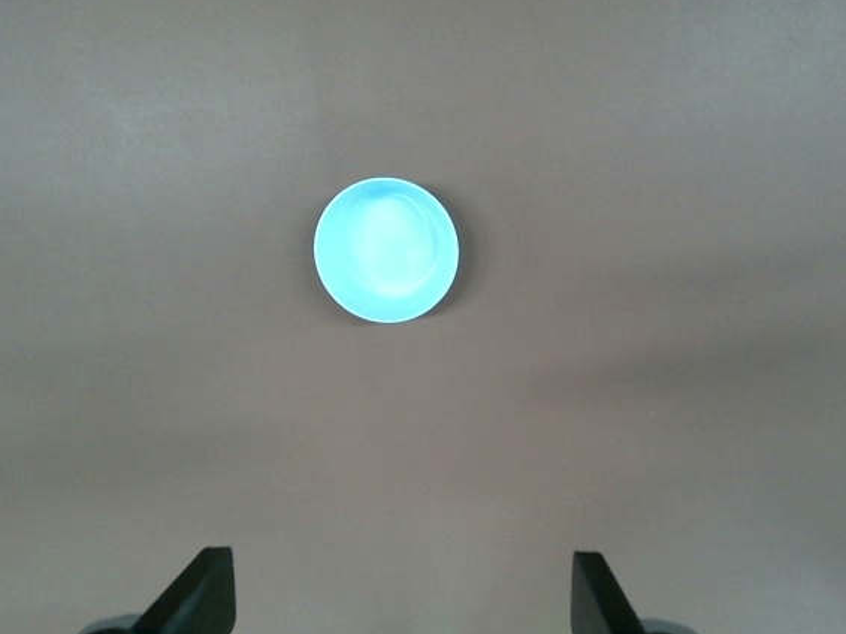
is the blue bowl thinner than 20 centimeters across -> yes
